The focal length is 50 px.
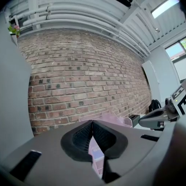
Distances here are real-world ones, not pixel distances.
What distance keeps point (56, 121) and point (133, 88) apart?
1145mm

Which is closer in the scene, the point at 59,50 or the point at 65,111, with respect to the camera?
the point at 65,111

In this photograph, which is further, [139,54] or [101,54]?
[139,54]

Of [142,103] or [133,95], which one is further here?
[142,103]

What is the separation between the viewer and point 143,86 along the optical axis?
1.043 meters

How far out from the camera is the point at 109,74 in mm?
660

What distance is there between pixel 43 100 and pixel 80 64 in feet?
1.644

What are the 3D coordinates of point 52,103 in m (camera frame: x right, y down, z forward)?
(-0.329, 0.091, 0.390)

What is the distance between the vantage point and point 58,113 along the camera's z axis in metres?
0.392

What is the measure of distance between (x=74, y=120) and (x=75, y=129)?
1.397ft

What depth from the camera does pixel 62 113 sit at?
40.3 cm

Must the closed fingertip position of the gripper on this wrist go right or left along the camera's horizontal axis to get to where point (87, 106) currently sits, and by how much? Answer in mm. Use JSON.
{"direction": "left", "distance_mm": 61}

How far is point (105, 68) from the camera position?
65.8 cm

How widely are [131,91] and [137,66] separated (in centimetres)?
95.5

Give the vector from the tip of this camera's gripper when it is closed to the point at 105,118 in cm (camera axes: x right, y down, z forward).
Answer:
(11.1, 20.1, 40.5)

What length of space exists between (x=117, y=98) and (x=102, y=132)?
64.0cm

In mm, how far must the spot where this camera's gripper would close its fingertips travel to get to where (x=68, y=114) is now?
396

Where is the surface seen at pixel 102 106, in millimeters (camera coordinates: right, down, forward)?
(97, 139, 542)

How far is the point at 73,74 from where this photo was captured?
498 mm

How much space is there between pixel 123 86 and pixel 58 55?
0.891m

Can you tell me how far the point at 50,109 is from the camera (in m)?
0.372

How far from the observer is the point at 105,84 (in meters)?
0.608

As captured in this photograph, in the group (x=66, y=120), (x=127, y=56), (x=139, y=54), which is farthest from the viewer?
(x=139, y=54)

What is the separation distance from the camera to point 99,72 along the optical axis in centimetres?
60.9

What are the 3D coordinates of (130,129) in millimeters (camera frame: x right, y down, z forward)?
(49, 50, 57)

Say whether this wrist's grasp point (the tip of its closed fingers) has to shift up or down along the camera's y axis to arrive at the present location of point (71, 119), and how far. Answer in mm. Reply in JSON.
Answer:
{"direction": "down", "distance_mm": 165}

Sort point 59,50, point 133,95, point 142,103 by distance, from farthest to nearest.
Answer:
point 142,103 > point 133,95 > point 59,50
